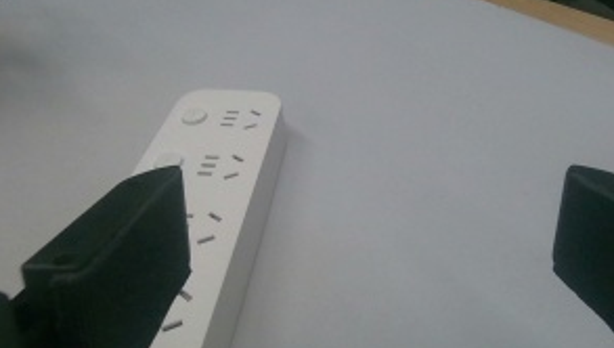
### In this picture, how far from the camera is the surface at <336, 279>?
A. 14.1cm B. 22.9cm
B

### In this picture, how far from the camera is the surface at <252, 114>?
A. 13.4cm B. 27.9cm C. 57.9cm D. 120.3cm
B

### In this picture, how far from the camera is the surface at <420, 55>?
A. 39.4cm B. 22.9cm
A

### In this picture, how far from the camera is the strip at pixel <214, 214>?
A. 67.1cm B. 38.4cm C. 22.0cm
C

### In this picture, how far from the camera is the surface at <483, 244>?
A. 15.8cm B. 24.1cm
B

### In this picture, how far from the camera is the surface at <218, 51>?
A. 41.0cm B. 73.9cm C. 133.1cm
A

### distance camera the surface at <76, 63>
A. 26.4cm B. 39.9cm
B

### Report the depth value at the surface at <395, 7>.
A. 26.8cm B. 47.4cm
B

